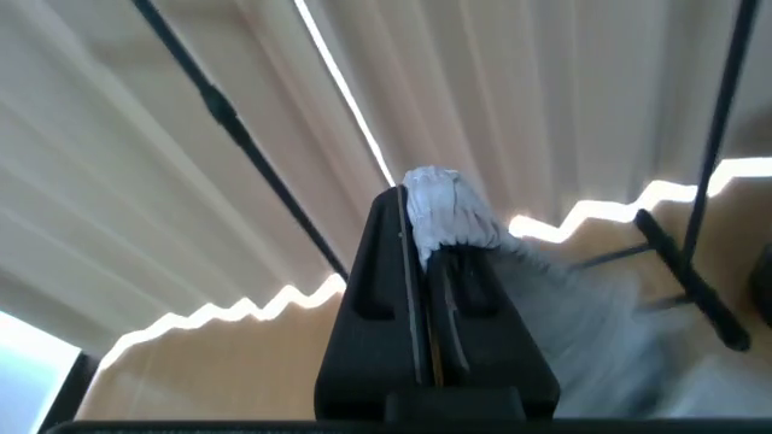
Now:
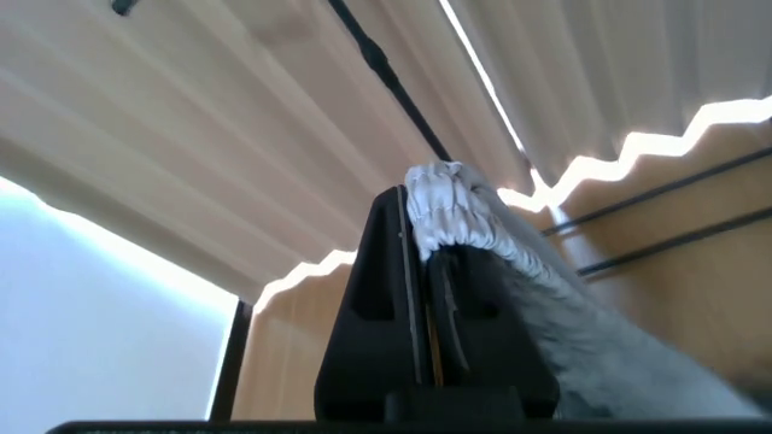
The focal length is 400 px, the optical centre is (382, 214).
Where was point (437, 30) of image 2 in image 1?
[321, 87]
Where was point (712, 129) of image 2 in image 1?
[586, 222]
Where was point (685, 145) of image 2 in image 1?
[562, 234]
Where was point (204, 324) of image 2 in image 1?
[21, 383]
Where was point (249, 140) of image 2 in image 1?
[98, 171]
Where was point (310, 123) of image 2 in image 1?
[176, 162]
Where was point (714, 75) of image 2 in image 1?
[587, 173]
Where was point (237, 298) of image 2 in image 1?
[78, 350]
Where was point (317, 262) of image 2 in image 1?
[187, 314]
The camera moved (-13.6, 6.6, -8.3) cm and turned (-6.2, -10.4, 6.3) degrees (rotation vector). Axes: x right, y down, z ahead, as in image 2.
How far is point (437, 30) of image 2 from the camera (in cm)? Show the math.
Same point in image 1: (321, 87)
Lens distortion: small
With the camera's turn undone = (321, 87) rotated by (6.2, 10.4, -6.3) degrees = (377, 43)
Shift in x = 377 - 437 = -60 px
Pixels from centre = 377 - 382 = -5 px
Depth = (focal length × move right - pixels from centre × move ahead) / shift = (400 × (-13.6) - (-5) × (-8.3)) / (-60) = (-5440 - 41.5) / (-60) = -5481.5 / (-60) = 91.4 cm
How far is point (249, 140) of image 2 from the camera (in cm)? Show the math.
Same point in image 1: (98, 171)
Lens distortion: small
With the camera's turn undone = (98, 171) rotated by (6.2, 10.4, -6.3) degrees = (188, 158)
Shift in x = 188 - 249 = -61 px
Pixels from centre = 188 - 382 = -194 px
Depth = (focal length × move right - pixels from centre × move ahead) / shift = (400 × (-13.6) - (-194) × (-8.3)) / (-61) = (-5440 - 1610.2) / (-61) = -7050.2 / (-61) = 115.6 cm
